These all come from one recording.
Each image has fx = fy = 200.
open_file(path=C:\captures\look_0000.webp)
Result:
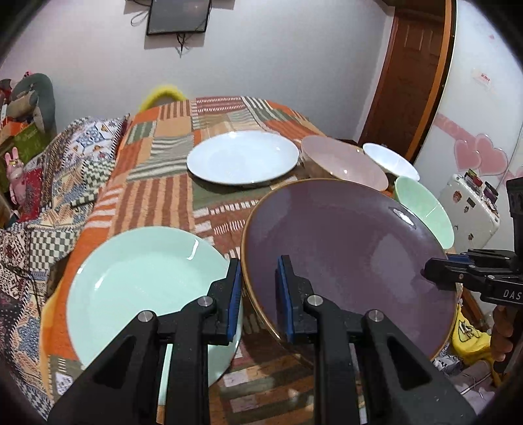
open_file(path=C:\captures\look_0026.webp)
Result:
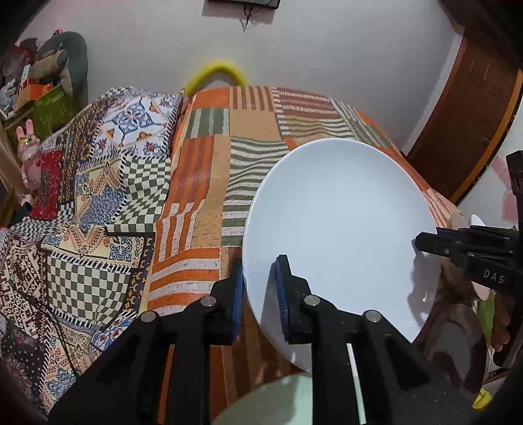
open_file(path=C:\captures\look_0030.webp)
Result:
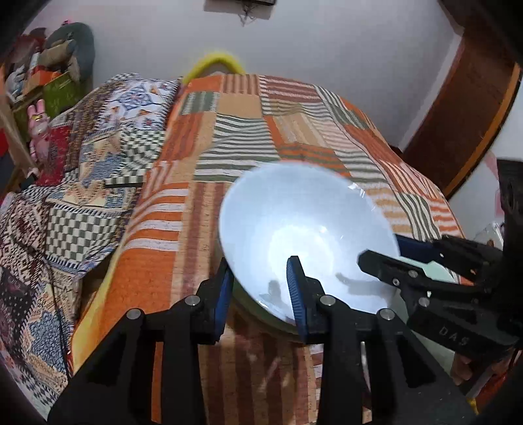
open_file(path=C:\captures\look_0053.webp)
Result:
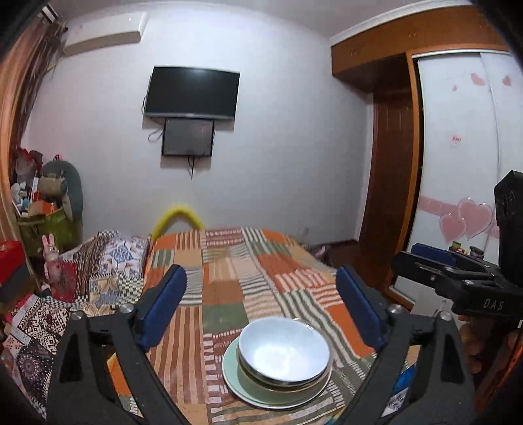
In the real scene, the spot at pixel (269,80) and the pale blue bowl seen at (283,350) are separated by 192.2 centimeters, point to point.
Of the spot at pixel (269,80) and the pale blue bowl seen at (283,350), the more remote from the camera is the spot at pixel (269,80).
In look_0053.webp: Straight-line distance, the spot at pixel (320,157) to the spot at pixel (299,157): 27.2 centimeters.
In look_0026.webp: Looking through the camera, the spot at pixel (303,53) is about 98.8 centimeters away.
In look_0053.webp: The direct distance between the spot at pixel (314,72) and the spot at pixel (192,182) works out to 166.5 centimeters.
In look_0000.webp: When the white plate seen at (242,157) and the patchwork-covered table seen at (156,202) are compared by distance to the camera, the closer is the patchwork-covered table.
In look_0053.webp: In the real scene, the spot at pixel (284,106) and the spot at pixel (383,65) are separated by 107.6 centimeters, point to point.
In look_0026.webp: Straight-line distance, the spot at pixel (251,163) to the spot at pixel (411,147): 232.5 centimeters.
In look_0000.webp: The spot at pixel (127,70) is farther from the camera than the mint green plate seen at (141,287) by 69.3 centimeters.
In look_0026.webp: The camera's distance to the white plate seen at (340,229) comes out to 14.8 centimeters.
